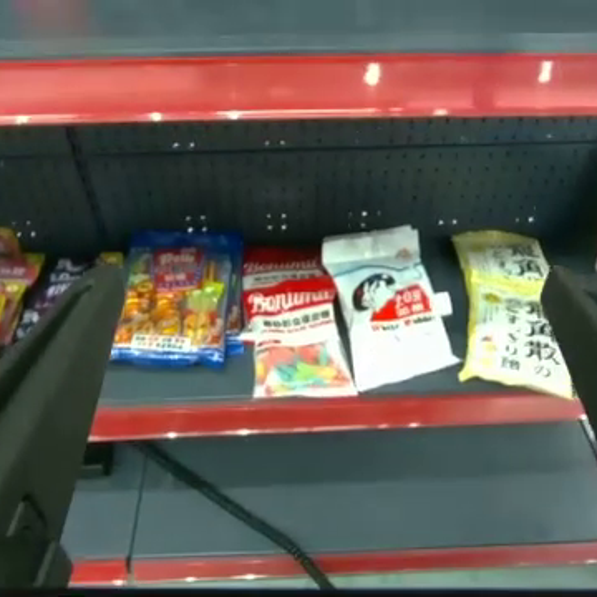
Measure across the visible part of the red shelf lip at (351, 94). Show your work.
Actual size ≈ 3.9 cm
Edge pixels: (351, 55), (352, 116)
Size in the image = √((352 - 351)² + (116 - 55)²) = 61 px
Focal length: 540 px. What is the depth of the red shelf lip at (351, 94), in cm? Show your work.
Distance = focal length × actual size / size in the image = 540 × 3.9 / 61 = 34.5 cm
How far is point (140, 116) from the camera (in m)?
0.366
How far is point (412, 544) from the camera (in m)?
0.935
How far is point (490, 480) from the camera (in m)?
1.008
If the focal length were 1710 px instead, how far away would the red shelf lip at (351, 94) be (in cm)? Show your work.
Distance = focal length × actual size / size in the image = 1710 × 3.9 / 61 = 109.3 cm
